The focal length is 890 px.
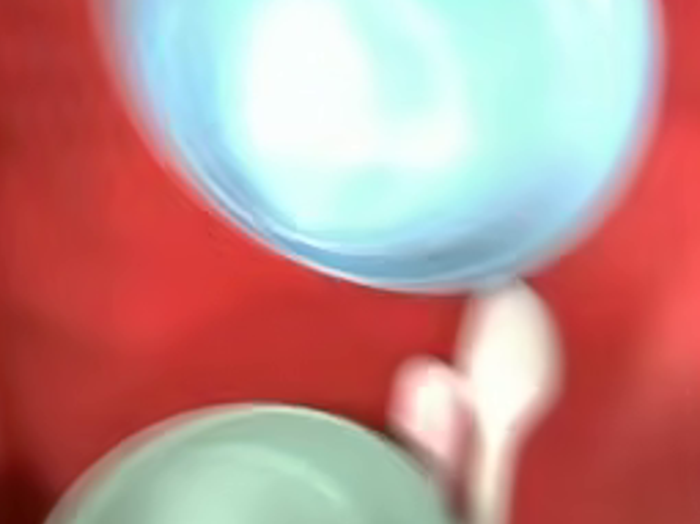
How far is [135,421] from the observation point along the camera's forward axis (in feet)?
0.885

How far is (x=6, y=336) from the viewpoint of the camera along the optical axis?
261 millimetres

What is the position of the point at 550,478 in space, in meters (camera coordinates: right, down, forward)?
(0.071, 0.077, 0.310)

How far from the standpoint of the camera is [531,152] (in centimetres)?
31.7

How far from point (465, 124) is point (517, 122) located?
0.020m

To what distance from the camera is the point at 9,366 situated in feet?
0.855

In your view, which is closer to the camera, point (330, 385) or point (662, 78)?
point (330, 385)

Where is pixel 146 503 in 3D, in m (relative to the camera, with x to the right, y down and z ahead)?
(-0.060, 0.072, 0.258)

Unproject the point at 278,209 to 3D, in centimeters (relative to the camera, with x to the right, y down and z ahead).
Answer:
(-2.3, -1.6, 28.7)

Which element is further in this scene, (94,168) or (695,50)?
(695,50)

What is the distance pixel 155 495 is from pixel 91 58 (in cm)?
13.4

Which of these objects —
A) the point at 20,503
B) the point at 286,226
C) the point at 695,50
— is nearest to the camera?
the point at 20,503

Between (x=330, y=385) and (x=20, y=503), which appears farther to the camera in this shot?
(x=330, y=385)

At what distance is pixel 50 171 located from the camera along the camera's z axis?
272 millimetres

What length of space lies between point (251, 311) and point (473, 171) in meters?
0.091

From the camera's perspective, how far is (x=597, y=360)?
32.1 centimetres

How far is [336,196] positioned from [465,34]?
76 millimetres

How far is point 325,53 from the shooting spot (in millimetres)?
301

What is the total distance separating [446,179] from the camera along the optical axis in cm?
30.8

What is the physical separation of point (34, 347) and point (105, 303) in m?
0.025

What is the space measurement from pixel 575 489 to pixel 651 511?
0.110 feet

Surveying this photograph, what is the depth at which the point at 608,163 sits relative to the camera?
30.7cm

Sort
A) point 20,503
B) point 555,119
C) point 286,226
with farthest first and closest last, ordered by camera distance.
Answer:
1. point 555,119
2. point 286,226
3. point 20,503
